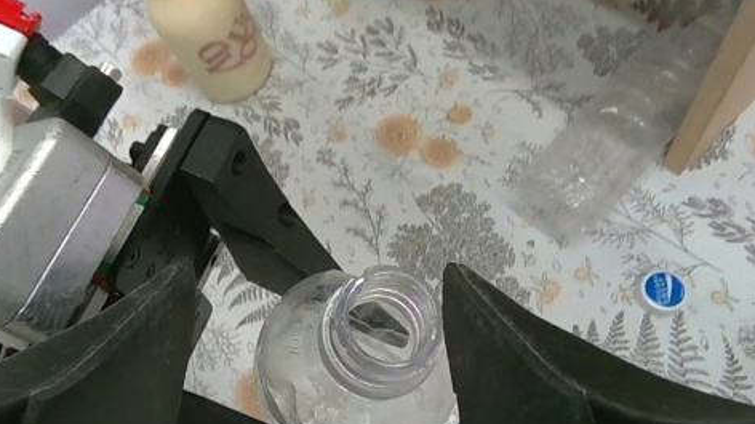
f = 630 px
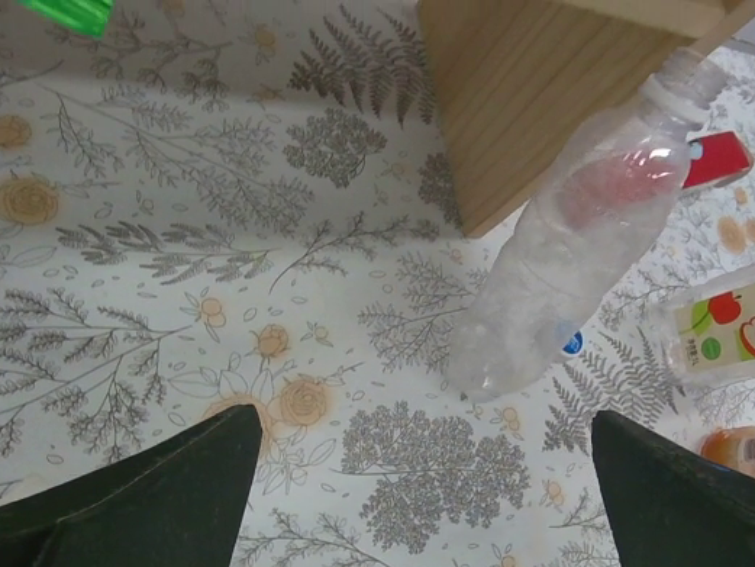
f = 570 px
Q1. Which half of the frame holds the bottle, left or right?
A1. Right.

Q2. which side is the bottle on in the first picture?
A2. Left.

